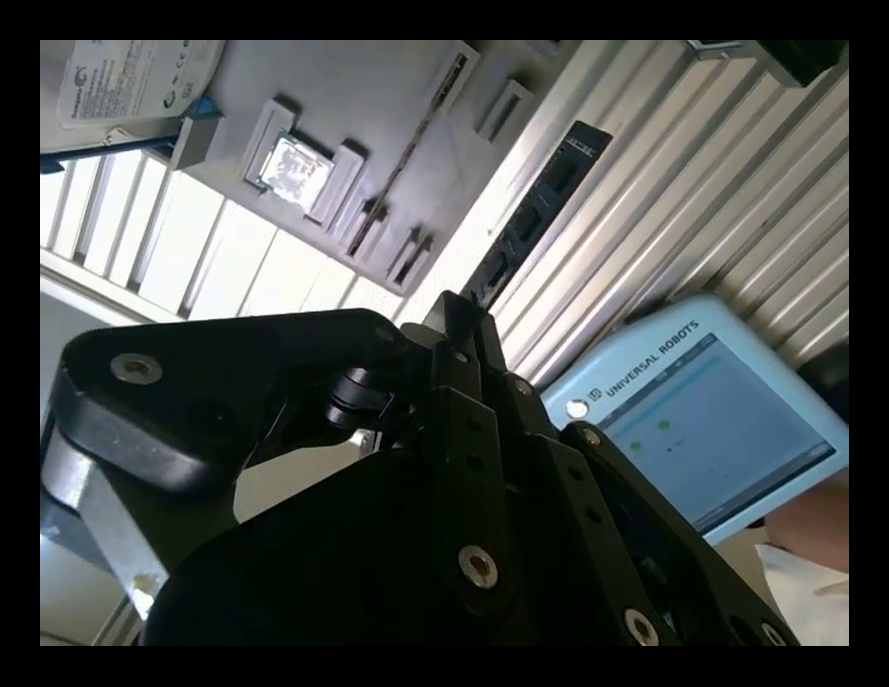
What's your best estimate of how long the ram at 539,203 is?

~6.0 centimeters

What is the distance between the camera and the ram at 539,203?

~14.6 centimeters

